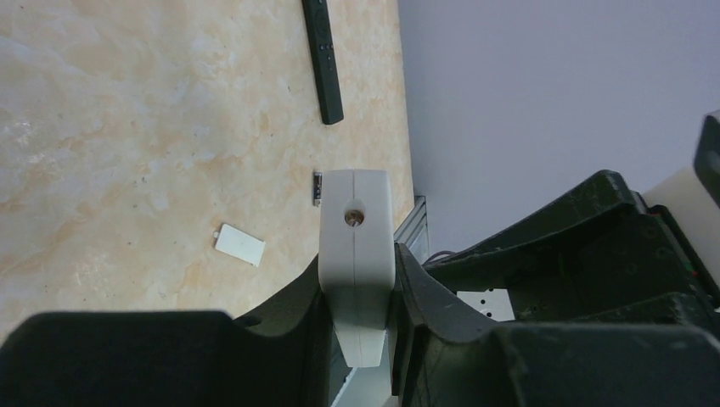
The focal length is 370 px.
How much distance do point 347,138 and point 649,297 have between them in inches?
16.65

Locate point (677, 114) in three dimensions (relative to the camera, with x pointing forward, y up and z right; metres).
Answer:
(0.604, 0.148, 0.520)

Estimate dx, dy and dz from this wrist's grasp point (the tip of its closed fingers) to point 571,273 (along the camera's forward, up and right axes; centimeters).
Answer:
(3.8, -1.7, 10.6)

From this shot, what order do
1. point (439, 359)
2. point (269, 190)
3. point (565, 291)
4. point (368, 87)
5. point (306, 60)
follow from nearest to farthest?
point (439, 359) < point (565, 291) < point (269, 190) < point (306, 60) < point (368, 87)

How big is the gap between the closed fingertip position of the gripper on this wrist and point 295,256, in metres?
0.293

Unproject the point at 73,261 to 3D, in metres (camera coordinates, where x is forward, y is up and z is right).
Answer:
(0.221, -0.035, -0.178)

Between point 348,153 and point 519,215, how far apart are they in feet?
1.484

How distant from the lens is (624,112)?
635 millimetres

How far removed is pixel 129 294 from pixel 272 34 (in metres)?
0.273

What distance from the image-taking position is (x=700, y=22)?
55.1 centimetres

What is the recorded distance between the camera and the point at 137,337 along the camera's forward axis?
0.106 ft

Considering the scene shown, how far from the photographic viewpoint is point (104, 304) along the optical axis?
0.238 m

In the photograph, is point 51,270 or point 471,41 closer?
point 51,270

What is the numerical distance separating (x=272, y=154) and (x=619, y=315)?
12.63 inches

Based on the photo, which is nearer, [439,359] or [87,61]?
[439,359]

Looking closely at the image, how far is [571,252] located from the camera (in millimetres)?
188

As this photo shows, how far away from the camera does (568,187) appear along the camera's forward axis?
28.43 inches

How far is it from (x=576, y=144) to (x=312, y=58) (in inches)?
20.79

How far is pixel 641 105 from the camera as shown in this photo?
62.0 centimetres

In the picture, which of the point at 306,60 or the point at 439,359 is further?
the point at 306,60

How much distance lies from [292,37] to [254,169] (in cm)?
15.6

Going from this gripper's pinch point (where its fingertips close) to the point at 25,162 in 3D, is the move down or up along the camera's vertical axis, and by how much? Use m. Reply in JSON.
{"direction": "up", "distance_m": 0.042}

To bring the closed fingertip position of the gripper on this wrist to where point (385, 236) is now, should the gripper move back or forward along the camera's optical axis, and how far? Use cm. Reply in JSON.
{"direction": "back", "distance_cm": 5.2}

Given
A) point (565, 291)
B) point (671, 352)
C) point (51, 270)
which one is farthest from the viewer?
point (51, 270)

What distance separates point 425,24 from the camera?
714 mm

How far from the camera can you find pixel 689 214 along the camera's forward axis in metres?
0.155

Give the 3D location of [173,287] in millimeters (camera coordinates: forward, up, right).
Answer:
(284, -65, -150)
